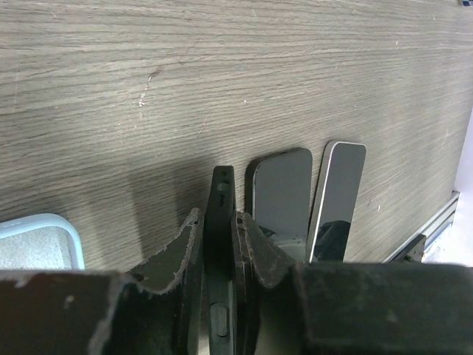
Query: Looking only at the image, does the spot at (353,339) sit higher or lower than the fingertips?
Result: lower
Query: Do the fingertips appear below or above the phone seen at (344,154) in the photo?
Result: below
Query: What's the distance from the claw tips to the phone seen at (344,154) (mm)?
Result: 190
